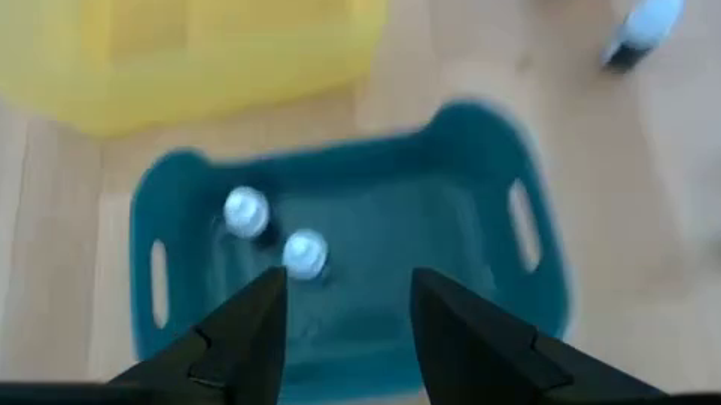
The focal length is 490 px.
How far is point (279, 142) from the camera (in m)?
0.258
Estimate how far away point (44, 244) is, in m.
0.258
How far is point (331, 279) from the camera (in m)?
0.233
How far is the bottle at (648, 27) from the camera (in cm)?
22.8
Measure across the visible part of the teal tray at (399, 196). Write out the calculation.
Real size ≈ 15.6 cm
Edge pixels: (133, 299), (553, 226)
Size in pixels = √((553 - 133)² + (299 - 226)²) = 426 px
